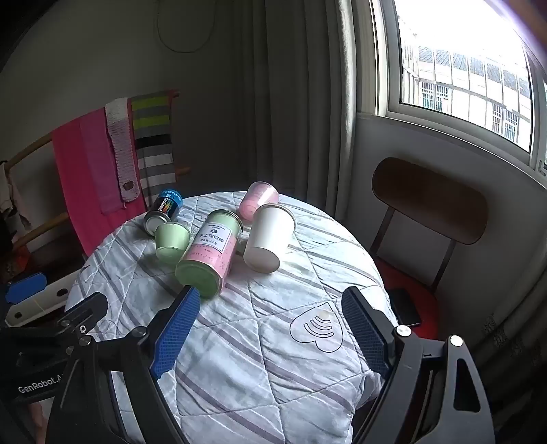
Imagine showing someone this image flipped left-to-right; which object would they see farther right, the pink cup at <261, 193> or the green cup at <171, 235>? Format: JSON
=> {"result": "the green cup"}
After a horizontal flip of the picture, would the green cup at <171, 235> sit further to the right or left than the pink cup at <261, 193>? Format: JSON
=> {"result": "right"}
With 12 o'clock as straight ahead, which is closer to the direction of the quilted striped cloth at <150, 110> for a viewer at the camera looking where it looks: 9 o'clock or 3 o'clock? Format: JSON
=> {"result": "9 o'clock"}
